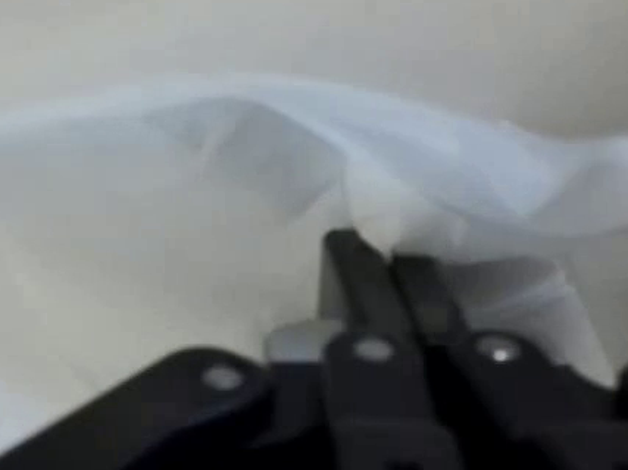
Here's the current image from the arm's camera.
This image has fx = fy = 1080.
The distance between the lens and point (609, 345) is 18.1 cm.
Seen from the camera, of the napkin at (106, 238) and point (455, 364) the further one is the napkin at (106, 238).
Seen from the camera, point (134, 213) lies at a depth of 17.3 cm.
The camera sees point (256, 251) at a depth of 17.5 cm.
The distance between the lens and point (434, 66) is 17.1 cm.
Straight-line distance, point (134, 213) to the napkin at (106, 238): 0.6 cm.
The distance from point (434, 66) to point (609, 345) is 5.3 cm.
